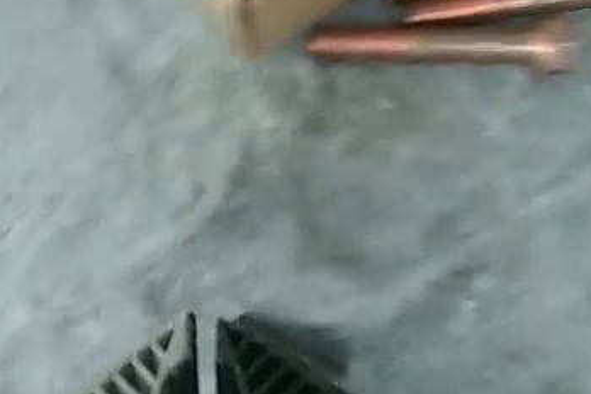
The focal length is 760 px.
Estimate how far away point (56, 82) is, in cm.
24.8
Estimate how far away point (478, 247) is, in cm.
22.1
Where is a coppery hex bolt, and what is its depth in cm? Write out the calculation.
Pixel: (545, 46)
Opposite edges: (318, 56), (576, 44)
Apparent size = √((576 − 318)² + (56 − 44)²) = 258 px
Real size ≈ 7.5 cm
Depth = focal length × real size ÷ apparent size = 760 × 7.5 ÷ 258 = 22.1 cm
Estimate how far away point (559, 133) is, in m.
0.221
